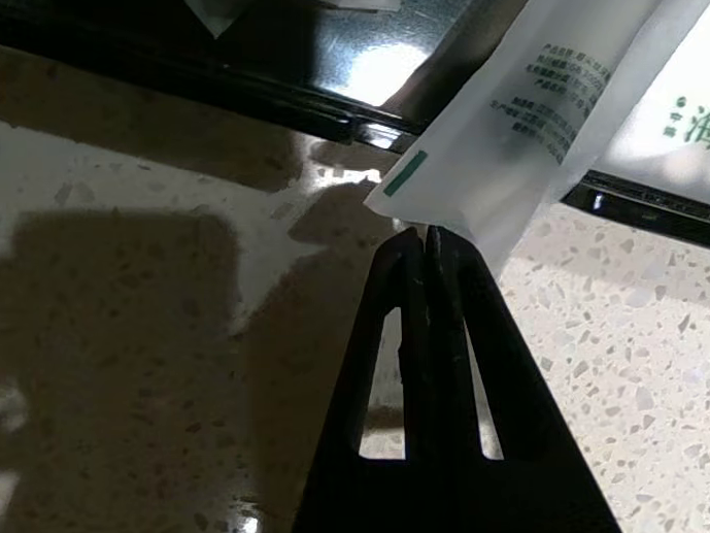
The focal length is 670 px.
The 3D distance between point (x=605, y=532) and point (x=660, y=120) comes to 10.6 cm.
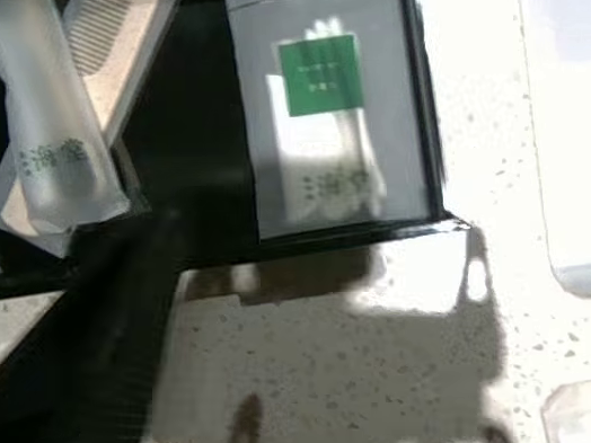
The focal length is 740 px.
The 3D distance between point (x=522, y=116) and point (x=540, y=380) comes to 11.0 cm.
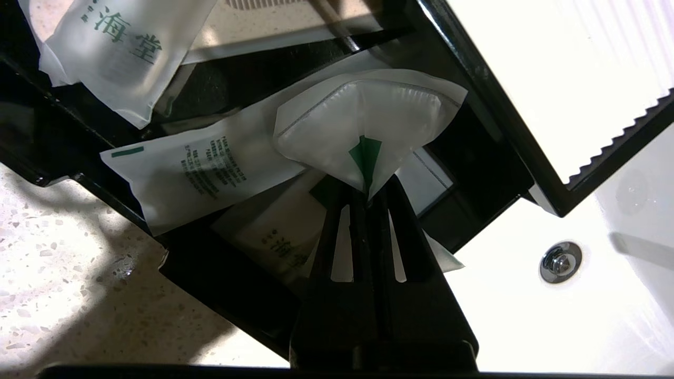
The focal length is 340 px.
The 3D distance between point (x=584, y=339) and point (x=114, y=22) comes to 58.9 cm.
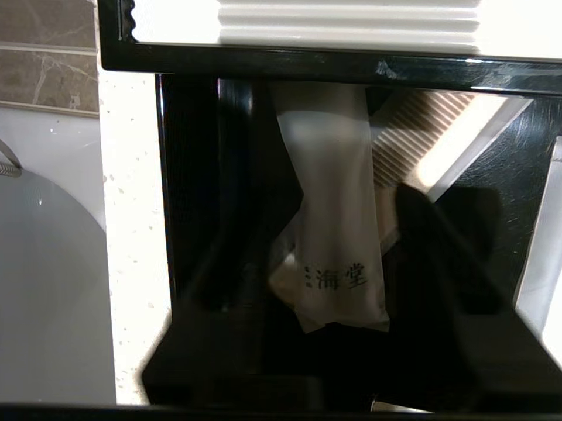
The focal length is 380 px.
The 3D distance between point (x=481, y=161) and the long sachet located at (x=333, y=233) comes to 6.0 cm.
